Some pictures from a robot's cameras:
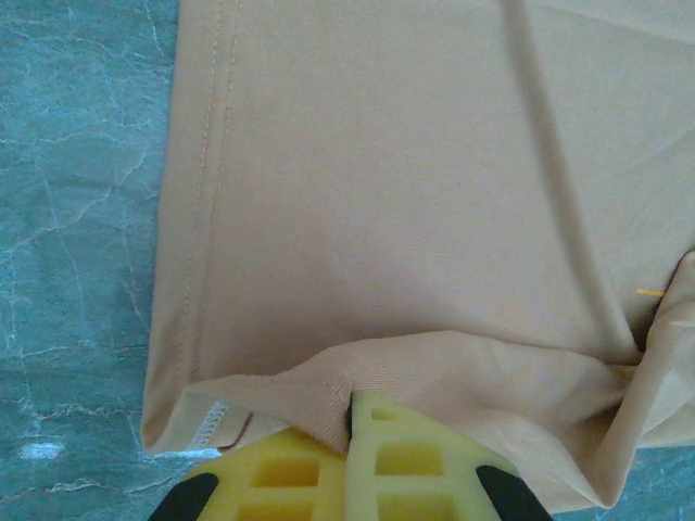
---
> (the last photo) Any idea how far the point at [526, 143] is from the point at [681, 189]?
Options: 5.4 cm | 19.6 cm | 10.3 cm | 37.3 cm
10.3 cm
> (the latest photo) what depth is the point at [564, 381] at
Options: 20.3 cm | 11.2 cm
20.3 cm
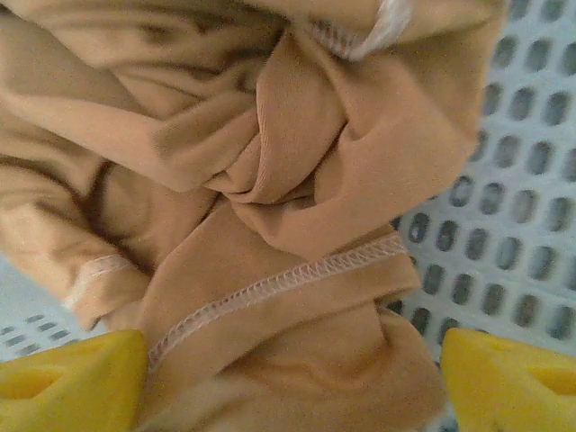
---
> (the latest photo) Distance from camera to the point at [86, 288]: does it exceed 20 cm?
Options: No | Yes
No
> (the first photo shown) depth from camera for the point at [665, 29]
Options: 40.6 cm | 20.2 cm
20.2 cm
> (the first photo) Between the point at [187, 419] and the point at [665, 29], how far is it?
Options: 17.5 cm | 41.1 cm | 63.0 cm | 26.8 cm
26.8 cm
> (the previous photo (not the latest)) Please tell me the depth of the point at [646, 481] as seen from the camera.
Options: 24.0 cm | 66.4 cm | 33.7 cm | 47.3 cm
24.0 cm
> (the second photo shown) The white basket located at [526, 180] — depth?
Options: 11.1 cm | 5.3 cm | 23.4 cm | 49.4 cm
11.1 cm
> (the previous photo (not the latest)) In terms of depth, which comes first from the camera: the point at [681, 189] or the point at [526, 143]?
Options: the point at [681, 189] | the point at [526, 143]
the point at [526, 143]
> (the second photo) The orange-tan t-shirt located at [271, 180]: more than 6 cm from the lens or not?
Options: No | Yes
Yes
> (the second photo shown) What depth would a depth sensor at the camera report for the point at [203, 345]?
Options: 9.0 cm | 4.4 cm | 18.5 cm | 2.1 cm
9.0 cm
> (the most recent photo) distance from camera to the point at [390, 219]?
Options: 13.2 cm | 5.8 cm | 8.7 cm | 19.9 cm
8.7 cm
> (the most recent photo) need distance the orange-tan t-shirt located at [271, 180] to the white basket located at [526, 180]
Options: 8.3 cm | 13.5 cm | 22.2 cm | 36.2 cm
8.3 cm
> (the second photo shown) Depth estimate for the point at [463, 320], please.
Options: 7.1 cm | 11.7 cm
11.7 cm
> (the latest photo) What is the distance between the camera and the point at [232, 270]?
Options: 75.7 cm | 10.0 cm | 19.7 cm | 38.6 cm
10.0 cm
